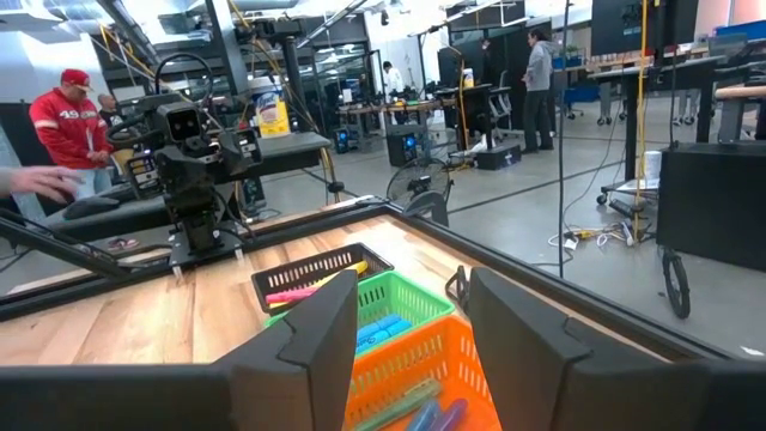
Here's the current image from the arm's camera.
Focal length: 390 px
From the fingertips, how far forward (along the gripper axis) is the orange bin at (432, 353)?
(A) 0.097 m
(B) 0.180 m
B
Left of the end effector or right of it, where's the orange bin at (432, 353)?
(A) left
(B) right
B
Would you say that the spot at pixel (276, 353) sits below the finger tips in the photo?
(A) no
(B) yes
B
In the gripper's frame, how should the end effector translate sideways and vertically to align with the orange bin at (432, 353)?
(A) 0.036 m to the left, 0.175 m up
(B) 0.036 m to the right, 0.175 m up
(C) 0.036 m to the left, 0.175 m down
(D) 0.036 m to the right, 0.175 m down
D
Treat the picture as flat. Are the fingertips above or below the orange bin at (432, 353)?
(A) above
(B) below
A
